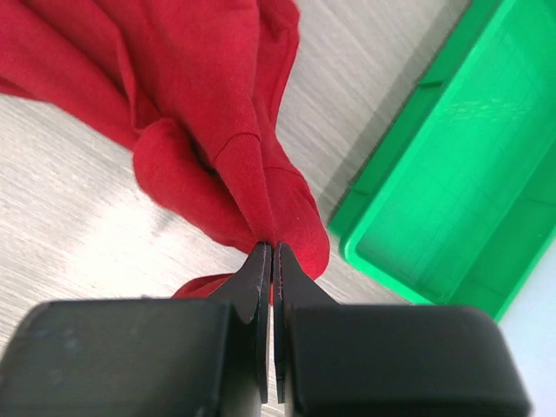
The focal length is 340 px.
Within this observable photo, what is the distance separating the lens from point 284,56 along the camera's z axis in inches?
10.76

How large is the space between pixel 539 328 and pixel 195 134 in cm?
52.4

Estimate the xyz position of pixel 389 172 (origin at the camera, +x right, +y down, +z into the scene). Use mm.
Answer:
(95, -31, 294)

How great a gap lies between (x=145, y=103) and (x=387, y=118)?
0.761 ft

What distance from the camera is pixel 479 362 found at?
0.03 m

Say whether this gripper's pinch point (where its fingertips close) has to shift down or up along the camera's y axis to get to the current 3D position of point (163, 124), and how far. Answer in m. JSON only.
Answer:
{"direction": "up", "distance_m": 0.069}

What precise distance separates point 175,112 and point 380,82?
0.696ft

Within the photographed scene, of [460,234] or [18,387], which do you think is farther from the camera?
[460,234]

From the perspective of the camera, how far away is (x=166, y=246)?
11.82 inches

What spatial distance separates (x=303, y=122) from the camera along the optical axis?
31.6 centimetres

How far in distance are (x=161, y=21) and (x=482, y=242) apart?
43.6 centimetres

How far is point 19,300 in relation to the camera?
0.27 metres

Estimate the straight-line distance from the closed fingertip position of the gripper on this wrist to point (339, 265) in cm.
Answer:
23.6

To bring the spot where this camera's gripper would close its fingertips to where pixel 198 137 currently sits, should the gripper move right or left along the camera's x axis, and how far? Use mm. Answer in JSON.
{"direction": "left", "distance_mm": 44}

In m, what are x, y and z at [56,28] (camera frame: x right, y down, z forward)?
(-0.146, -0.118, 0.221)

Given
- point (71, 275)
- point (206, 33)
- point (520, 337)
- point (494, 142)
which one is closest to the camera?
point (206, 33)

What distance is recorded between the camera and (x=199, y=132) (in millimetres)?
198

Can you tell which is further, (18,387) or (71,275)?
(71,275)

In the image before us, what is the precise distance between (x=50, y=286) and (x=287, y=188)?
8.63 inches

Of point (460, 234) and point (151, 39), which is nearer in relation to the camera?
point (151, 39)

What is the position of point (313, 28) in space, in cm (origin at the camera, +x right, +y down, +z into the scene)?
(3.0, -15.8, 29.8)

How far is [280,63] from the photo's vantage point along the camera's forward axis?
275mm

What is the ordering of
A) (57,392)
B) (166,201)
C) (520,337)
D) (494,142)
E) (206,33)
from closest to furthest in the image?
(57,392)
(166,201)
(206,33)
(494,142)
(520,337)

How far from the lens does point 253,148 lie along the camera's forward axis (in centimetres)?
17.7

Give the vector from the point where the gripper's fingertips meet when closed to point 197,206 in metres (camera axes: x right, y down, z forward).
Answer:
(-0.041, -0.019, 0.034)

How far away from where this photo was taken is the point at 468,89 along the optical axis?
37.0 centimetres

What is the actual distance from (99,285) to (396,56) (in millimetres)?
348
